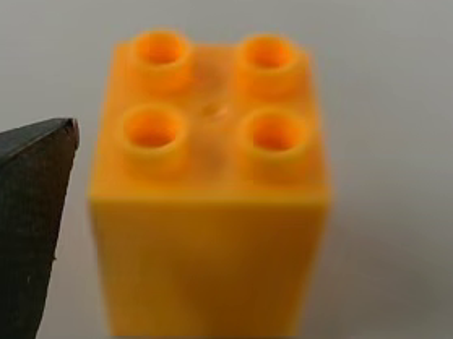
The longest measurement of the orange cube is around 5 centimetres.
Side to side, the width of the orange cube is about 3 centimetres.
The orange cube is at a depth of 9 centimetres.
